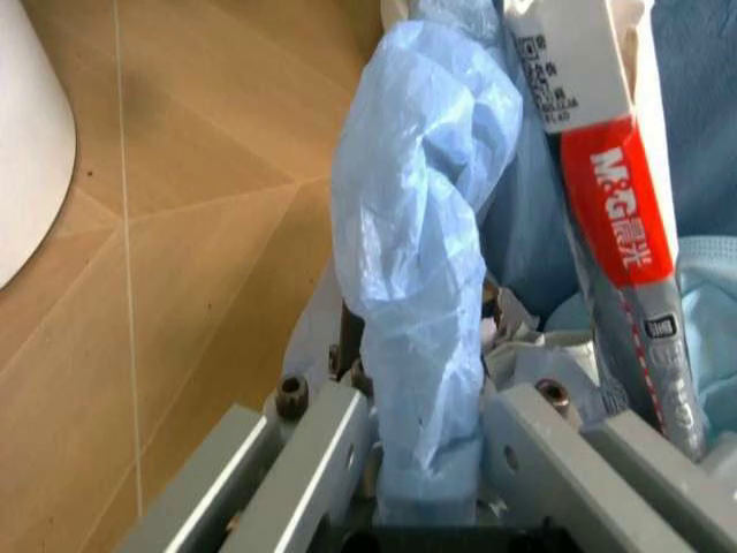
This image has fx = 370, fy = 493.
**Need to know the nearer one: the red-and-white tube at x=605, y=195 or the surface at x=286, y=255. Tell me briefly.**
the red-and-white tube at x=605, y=195

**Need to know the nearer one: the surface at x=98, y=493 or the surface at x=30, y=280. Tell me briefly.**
the surface at x=98, y=493

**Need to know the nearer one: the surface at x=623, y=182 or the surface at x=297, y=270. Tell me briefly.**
the surface at x=623, y=182

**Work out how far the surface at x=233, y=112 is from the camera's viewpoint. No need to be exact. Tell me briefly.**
Roughly 49 cm.

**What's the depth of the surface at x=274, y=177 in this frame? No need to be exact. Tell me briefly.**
The depth is 47 cm.

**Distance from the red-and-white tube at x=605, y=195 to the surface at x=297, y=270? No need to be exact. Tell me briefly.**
Approximately 36 cm.

